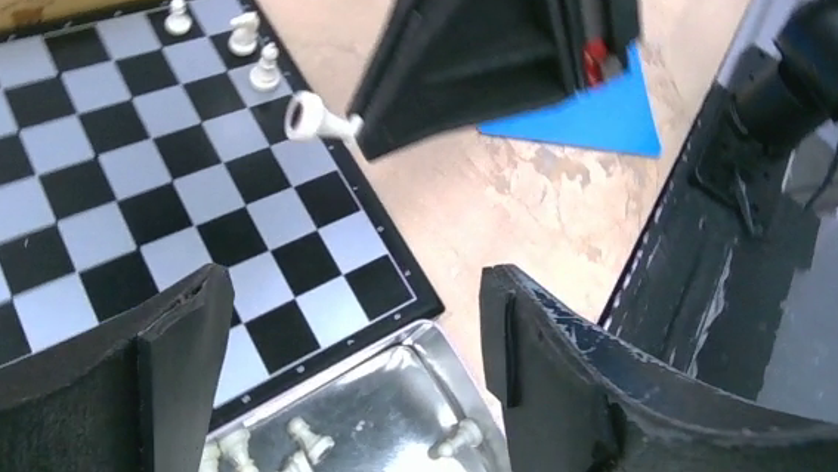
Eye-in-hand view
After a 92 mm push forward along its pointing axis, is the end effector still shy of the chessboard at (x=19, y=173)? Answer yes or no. Yes.
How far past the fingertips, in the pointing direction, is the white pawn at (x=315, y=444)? Around 37 mm.
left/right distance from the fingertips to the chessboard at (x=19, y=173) Left by 199 mm.
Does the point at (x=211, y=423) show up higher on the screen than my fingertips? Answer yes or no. No.
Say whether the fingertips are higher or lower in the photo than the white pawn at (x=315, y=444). Higher.
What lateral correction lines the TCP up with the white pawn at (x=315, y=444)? Left by 34 mm.
